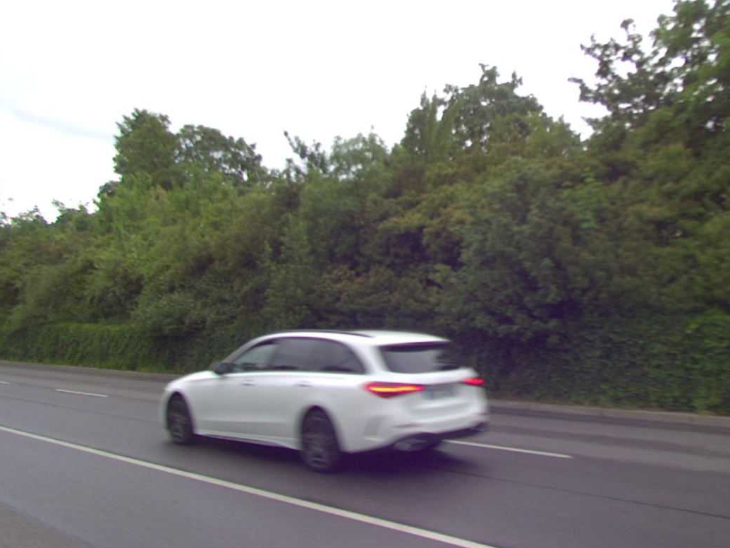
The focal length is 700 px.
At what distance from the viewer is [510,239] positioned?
12.7 meters

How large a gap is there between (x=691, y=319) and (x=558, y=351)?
2517 millimetres

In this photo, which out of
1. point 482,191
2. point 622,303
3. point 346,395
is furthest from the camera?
point 482,191

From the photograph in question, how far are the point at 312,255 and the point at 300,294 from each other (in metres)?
1.36

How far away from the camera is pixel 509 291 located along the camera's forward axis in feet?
40.7

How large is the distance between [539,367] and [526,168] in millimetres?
8852

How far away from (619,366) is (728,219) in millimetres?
2856

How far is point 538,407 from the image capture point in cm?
637

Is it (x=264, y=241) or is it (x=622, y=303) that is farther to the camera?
(x=264, y=241)

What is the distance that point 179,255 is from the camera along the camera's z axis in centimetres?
2190

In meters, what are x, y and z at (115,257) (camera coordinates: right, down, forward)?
(-9.25, -0.56, 27.47)

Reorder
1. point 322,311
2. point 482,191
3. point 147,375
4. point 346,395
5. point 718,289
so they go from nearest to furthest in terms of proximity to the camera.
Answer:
point 346,395 → point 718,289 → point 482,191 → point 322,311 → point 147,375

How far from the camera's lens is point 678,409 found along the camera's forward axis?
10287 millimetres

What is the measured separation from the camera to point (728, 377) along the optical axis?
9.98m

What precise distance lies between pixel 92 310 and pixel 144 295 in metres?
5.29

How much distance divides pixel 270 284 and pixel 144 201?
15.5m

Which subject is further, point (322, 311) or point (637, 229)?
point (322, 311)

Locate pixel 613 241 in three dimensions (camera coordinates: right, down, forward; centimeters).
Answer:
(434, -55, 1197)

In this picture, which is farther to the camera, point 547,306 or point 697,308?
point 547,306

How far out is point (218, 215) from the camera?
80.6 ft

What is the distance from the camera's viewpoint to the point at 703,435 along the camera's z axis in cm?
865

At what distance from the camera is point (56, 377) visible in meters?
23.2

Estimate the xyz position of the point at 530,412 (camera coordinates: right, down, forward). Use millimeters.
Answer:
(1516, 1224, 6262)
